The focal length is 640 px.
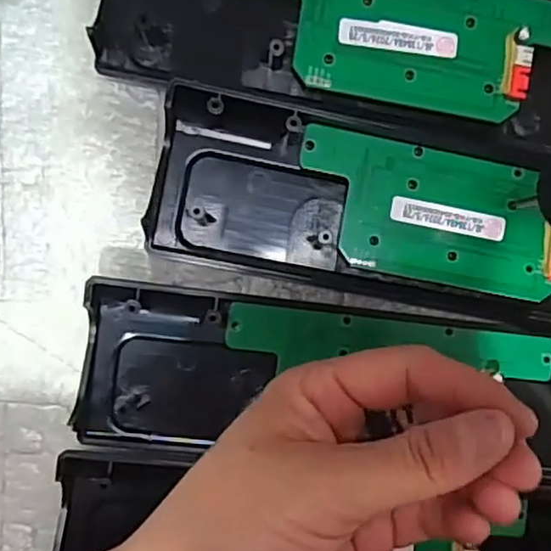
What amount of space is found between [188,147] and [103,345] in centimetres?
8.8

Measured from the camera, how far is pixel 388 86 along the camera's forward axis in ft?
0.862

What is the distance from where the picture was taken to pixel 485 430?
16.7cm

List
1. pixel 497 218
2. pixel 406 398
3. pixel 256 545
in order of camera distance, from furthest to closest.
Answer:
pixel 497 218
pixel 406 398
pixel 256 545

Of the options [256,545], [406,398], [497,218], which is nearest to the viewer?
[256,545]

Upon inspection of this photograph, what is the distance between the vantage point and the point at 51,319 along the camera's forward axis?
0.889 feet

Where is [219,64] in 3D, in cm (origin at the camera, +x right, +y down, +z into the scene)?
(-2.3, -8.8, 27.1)

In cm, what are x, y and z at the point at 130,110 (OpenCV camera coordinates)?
(-5.9, -6.7, 27.1)

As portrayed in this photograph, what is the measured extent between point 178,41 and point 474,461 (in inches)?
7.96

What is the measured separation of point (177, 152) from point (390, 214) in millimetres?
90

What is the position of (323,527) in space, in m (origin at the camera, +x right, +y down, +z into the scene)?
(0.013, 0.066, 0.165)

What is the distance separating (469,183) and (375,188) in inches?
1.59

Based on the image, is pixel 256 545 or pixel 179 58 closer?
pixel 256 545

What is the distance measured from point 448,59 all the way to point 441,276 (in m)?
0.090

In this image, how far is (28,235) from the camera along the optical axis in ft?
0.887

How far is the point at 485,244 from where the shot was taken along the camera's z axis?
263 mm

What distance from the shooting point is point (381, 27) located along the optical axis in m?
0.262

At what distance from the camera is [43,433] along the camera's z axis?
0.273 metres

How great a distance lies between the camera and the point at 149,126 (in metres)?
0.272

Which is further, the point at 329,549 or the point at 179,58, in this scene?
the point at 179,58

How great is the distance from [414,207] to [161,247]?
10.5cm

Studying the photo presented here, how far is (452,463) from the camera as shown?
0.550 feet

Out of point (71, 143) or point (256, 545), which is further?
point (71, 143)
